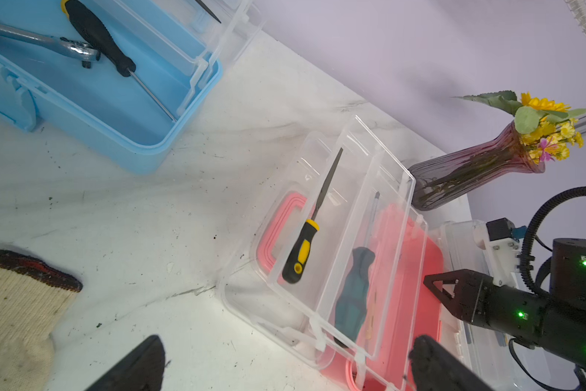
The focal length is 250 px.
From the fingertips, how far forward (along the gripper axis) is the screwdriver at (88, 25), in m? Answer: Approximately 0.277 m.
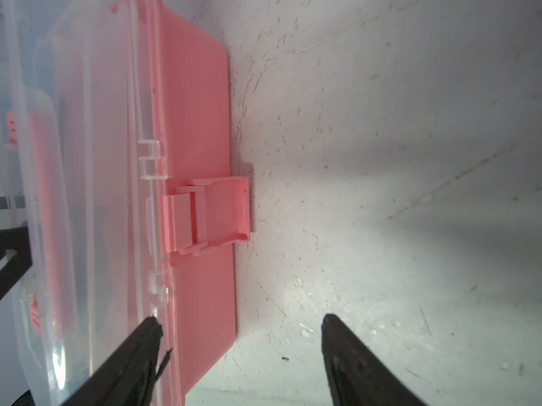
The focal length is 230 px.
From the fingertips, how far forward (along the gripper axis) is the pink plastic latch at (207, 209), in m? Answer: Approximately 0.076 m.
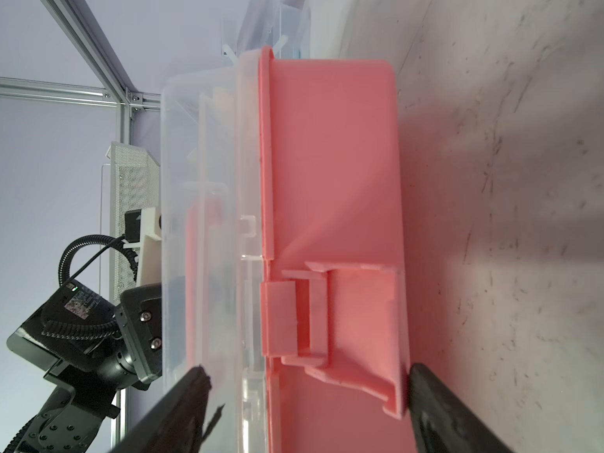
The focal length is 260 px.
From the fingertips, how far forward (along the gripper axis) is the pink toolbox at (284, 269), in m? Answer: Approximately 0.018 m.
